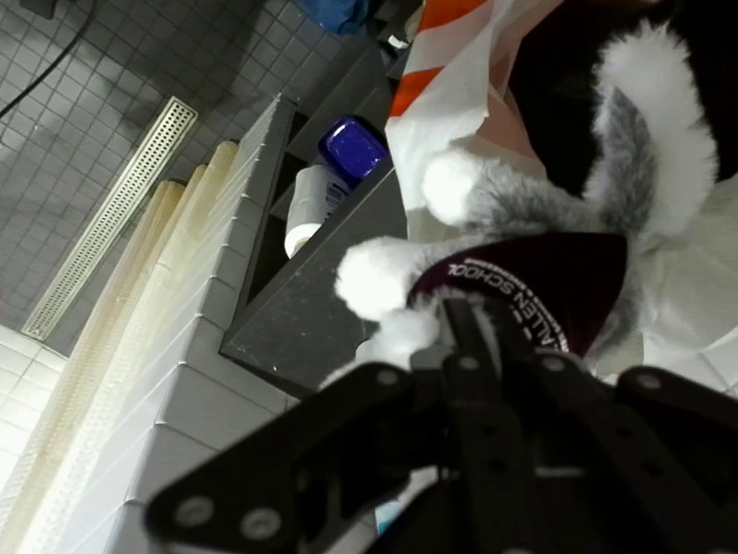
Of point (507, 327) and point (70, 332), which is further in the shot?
point (70, 332)

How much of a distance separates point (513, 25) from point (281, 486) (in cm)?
27.5

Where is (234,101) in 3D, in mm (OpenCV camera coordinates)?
(-328, -428, 1385)

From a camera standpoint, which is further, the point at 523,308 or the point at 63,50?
the point at 63,50

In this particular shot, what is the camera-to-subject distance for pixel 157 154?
4.714 ft

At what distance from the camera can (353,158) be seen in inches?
30.28

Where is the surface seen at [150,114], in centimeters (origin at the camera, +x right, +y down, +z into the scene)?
(-53.3, -39.7, 138.4)

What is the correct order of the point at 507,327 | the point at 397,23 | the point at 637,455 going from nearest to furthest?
1. the point at 637,455
2. the point at 507,327
3. the point at 397,23

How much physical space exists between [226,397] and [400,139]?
1.161 ft

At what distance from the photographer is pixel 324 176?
0.750 meters

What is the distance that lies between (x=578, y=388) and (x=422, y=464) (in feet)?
0.122

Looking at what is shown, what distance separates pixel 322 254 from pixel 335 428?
0.422 metres

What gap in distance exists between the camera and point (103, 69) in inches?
51.77

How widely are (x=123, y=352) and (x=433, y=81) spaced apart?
592mm

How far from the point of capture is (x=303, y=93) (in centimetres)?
138.5

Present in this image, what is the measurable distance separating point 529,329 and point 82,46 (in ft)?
4.665

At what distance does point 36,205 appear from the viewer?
1491 mm

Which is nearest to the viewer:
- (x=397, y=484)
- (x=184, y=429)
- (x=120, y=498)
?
(x=397, y=484)

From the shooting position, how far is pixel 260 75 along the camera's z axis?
135.9 centimetres

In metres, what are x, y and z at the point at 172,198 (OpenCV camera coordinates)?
(-0.473, -0.190, 1.368)

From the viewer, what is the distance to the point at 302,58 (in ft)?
4.408

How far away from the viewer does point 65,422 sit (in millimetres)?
698

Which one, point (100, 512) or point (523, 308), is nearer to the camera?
point (523, 308)
